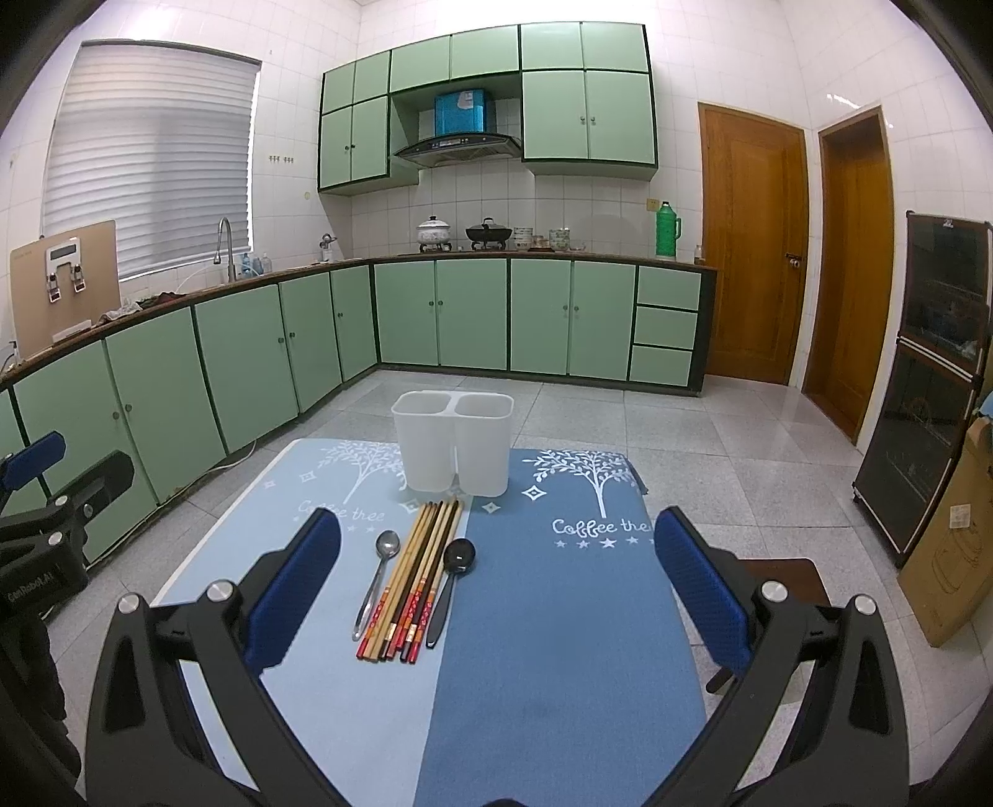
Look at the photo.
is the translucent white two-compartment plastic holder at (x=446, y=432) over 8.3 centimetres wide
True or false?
True
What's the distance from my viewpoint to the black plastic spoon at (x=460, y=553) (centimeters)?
38.7
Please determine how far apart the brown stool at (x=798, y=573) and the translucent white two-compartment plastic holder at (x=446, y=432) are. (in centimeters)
82.7
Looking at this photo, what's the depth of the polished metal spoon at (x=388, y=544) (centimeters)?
40.5
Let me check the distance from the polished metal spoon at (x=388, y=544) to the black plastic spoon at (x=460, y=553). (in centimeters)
8.8
